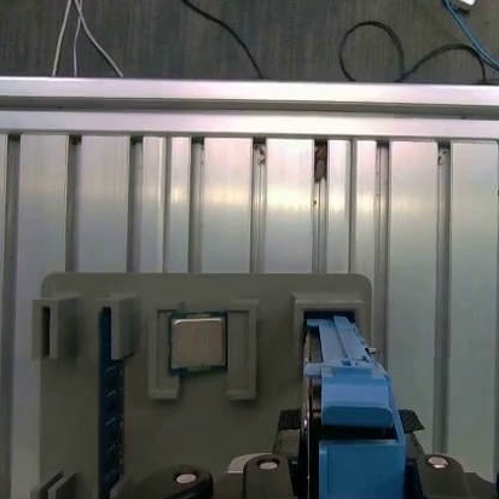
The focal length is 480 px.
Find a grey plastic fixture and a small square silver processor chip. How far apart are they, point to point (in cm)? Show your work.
Grey plastic fixture: at (74, 285), depth: about 29.9 cm
Small square silver processor chip: at (198, 343), depth: about 28.9 cm
Offset in the image plane: about 8.7 cm
Depth offset = 29.9 - 28.9 = 1.0 cm
Distance = sqrt(offset in the image plane^2 + depth offset^2) = sqrt(8.7^2 + 1.0^2) = 8.8 cm
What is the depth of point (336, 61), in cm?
116.3
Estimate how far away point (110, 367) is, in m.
0.28
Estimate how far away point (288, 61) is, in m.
1.16
